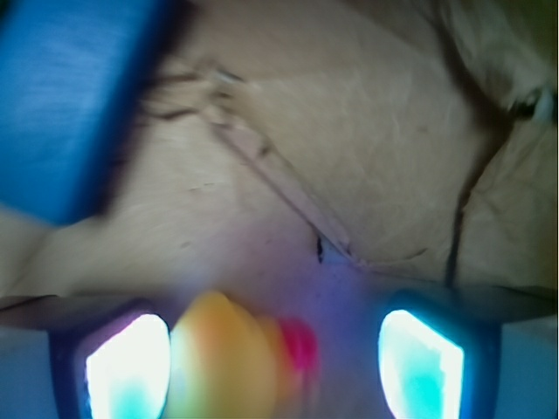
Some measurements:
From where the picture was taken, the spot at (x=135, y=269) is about 7 cm away.
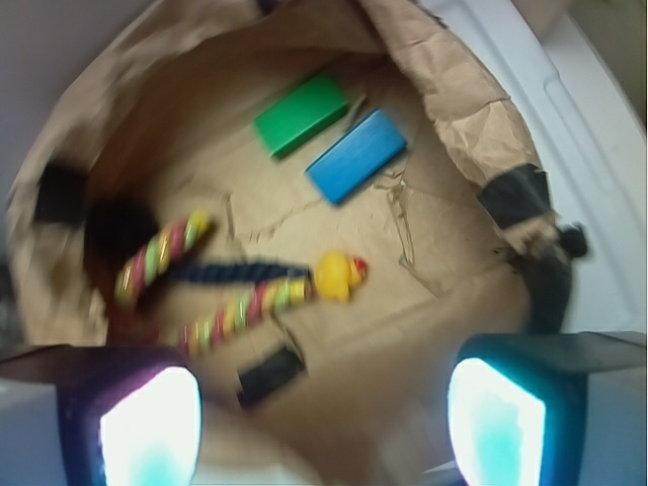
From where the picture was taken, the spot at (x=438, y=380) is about 21 cm away.
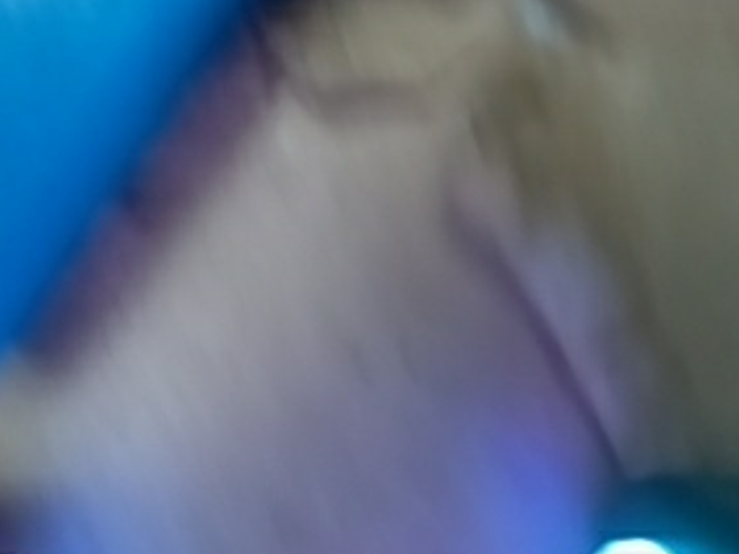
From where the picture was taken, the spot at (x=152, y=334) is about 6 cm away.
